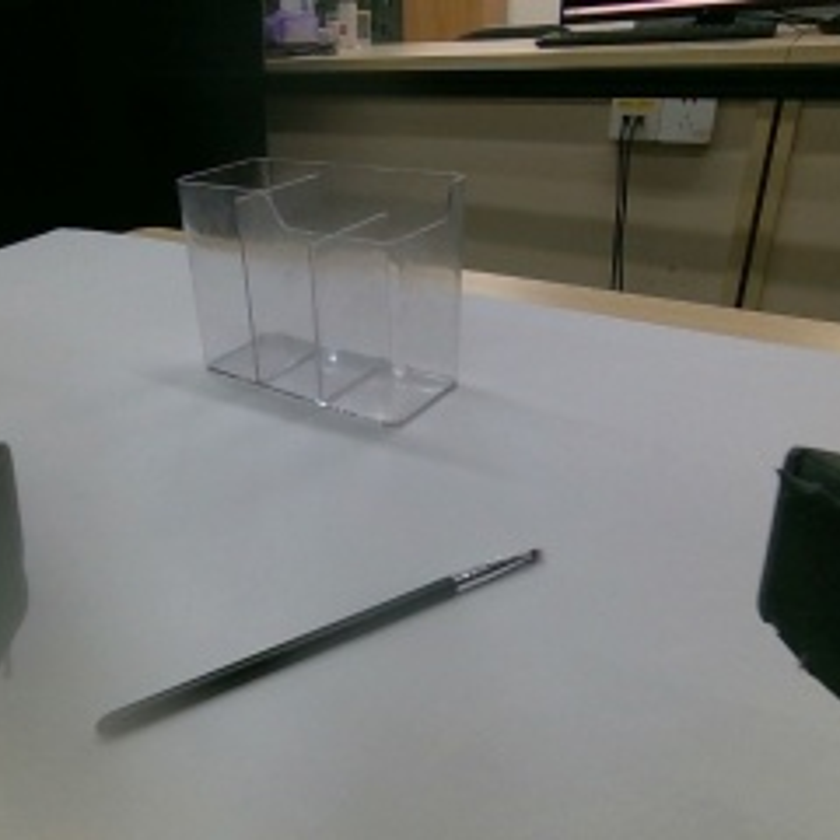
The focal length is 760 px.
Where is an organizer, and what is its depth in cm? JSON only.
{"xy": [323, 239], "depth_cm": 31.7}
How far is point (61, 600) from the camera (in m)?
0.254
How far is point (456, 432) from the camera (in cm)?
33.3
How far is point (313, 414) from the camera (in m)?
0.357
